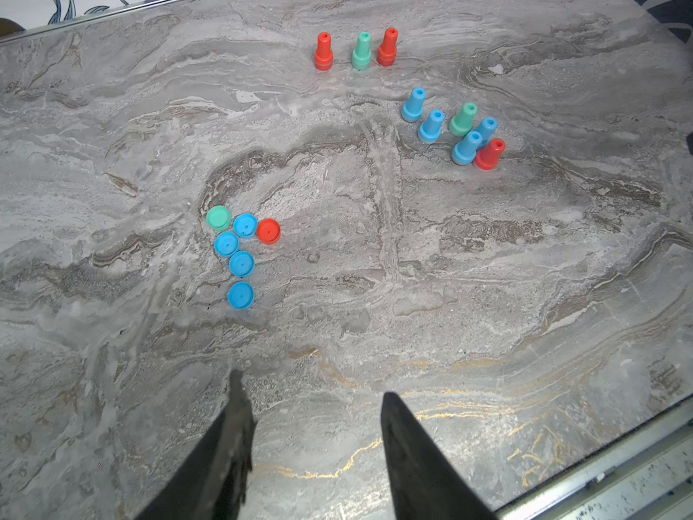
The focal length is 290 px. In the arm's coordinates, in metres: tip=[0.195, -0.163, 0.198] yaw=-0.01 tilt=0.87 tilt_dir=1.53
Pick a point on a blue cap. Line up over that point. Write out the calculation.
Blue cap: pixel (240, 295)
Spot straight below the gripper: (311, 388)
Error right in the image: about -0.072 m
Error up in the image: about 0.081 m
Image right, in the arm's axes = (cos(yaw), sin(yaw)) = (cos(-0.01), sin(-0.01)) = (1.000, -0.010)
Image up, in the arm's axes = (-sin(yaw), cos(yaw)) = (0.010, 1.000)
Move = error right * image right + error up * image up = -0.072 * (1.000, -0.010) + 0.081 * (0.010, 1.000) = (-0.071, 0.082) m
New position = tip + move = (0.195, -0.163) + (-0.071, 0.082) = (0.124, -0.081) m
Length of the move = sqrt((-0.071)^2 + 0.082^2) = 0.108 m
Lined up before moving (within 0.02 m)? 0.108 >= 0.02, so no
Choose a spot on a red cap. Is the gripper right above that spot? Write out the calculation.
Red cap: pixel (387, 51)
Spot straight below the gripper: (311, 388)
Error right in the image: about 0.104 m
Error up in the image: about 0.394 m
Image right, in the arm's axes = (cos(yaw), sin(yaw)) = (cos(-0.01), sin(-0.01)) = (1.000, -0.010)
Image up, in the arm's axes = (-sin(yaw), cos(yaw)) = (0.010, 1.000)
Move = error right * image right + error up * image up = 0.104 * (1.000, -0.010) + 0.394 * (0.010, 1.000) = (0.108, 0.393) m
New position = tip + move = (0.195, -0.163) + (0.108, 0.393) = (0.303, 0.230) m
Length of the move = sqrt(0.108^2 + 0.393^2) = 0.408 m
Lined up (within 0.02 m)? 0.408 >= 0.02, so no
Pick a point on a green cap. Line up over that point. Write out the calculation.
Green cap: pixel (462, 121)
Spot straight below the gripper: (311, 388)
Error right in the image: about 0.183 m
Error up in the image: about 0.275 m
Image right, in the arm's axes = (cos(yaw), sin(yaw)) = (cos(-0.01), sin(-0.01)) = (1.000, -0.010)
Image up, in the arm's axes = (-sin(yaw), cos(yaw)) = (0.010, 1.000)
Move = error right * image right + error up * image up = 0.183 * (1.000, -0.010) + 0.275 * (0.010, 1.000) = (0.186, 0.273) m
New position = tip + move = (0.195, -0.163) + (0.186, 0.273) = (0.381, 0.110) m
Length of the move = sqrt(0.186^2 + 0.273^2) = 0.330 m
Lined up before moving (within 0.02 m)? 0.330 >= 0.02, so no
